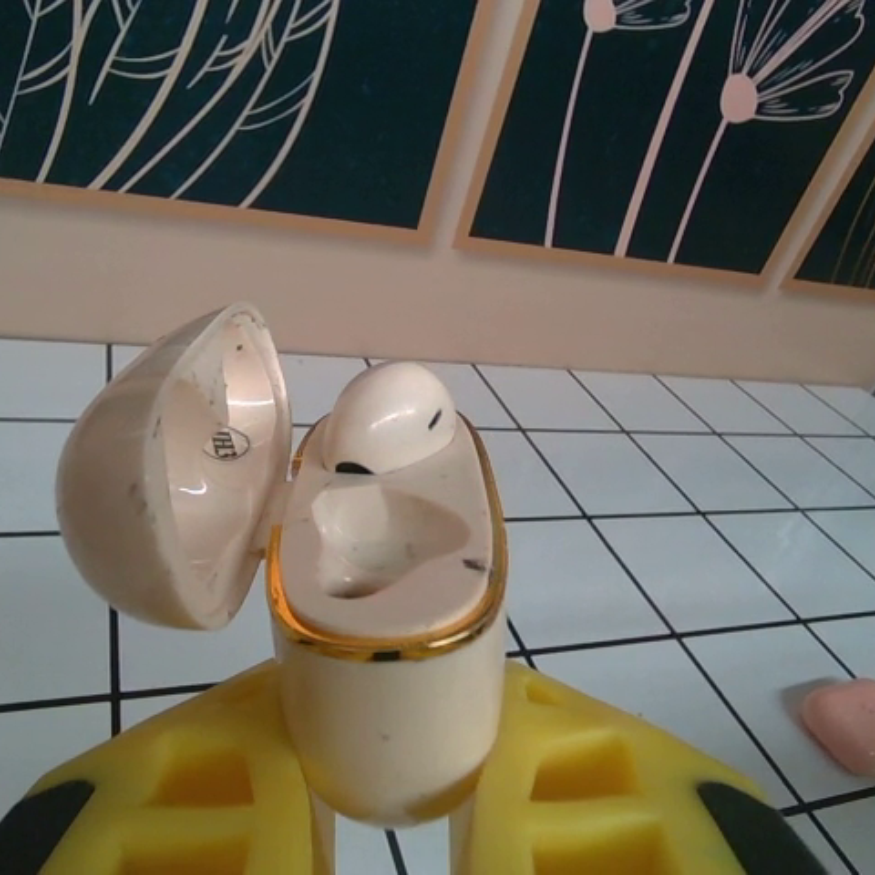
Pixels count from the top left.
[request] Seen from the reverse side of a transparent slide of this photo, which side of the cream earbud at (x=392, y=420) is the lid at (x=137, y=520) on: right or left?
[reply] right
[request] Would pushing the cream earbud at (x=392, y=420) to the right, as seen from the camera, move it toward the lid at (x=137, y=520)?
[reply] no
